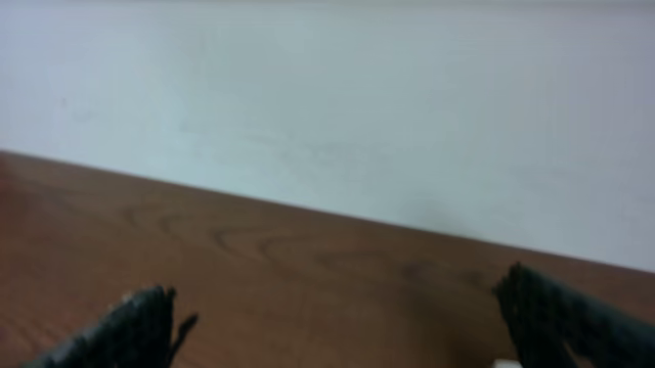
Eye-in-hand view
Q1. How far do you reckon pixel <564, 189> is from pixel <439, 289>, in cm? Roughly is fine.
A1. 23 cm.

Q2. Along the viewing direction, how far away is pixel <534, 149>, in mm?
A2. 443 mm.

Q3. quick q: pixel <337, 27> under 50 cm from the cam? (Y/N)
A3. Y.

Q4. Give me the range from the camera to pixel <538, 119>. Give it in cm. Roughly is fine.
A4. 42 cm.

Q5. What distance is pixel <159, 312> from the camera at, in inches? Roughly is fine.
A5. 4 in.

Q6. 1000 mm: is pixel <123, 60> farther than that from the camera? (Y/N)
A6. N.

